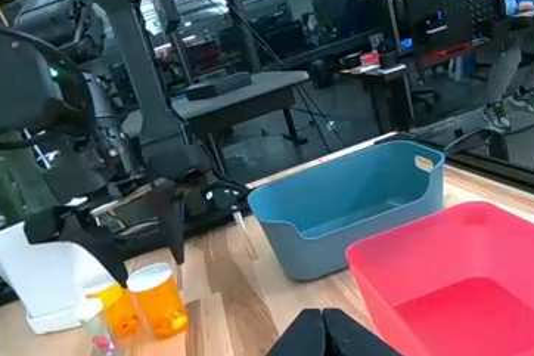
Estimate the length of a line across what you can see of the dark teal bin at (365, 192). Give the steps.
Actual size ≈ 18.6 cm
Edge pixels: (269, 239), (442, 175)
Size in the image = sqrt((442 - 269)^2 + (239 - 175)^2) = 184 px
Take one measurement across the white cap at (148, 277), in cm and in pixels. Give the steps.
Actual size ≈ 4.6 cm
Edge pixels: (129, 287), (170, 267)
Size in the image = sqrt((170 - 129)^2 + (287 - 267)^2) = 46 px
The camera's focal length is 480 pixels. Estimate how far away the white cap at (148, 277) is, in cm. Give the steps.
Distance = focal length * actual size / size in the image = 480 * 4.6 / 46 = 48.0 cm
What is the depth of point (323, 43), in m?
3.471
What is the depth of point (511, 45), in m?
2.435
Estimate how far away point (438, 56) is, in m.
2.353
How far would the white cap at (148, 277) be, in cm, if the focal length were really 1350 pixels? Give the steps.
Distance = focal length * actual size / size in the image = 1350 * 4.6 / 46 = 135.0 cm
